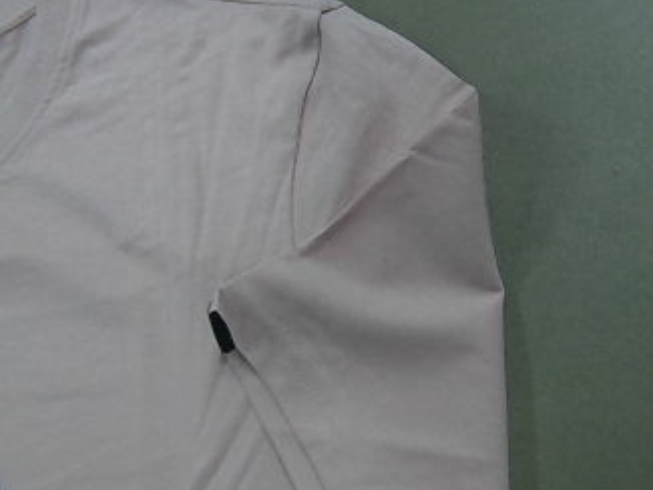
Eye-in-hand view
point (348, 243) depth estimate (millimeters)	331
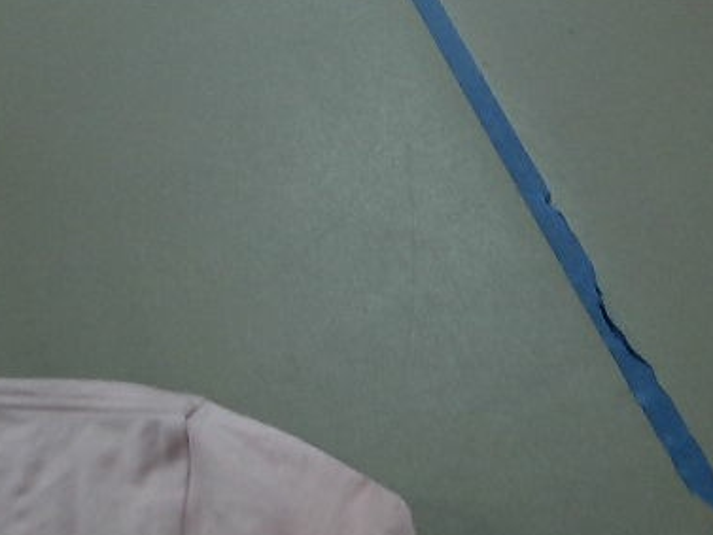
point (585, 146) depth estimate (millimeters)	341
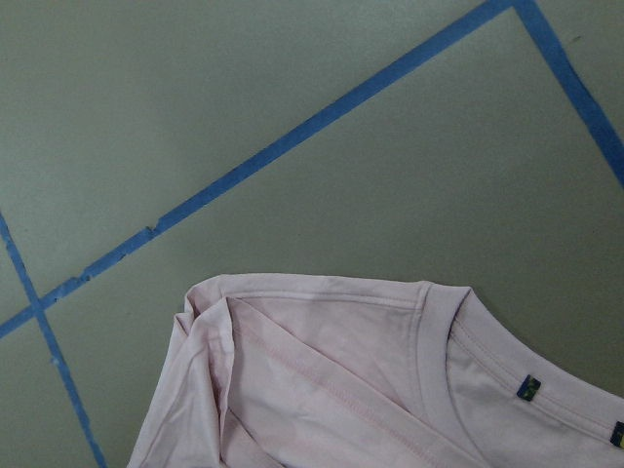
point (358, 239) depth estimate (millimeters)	267
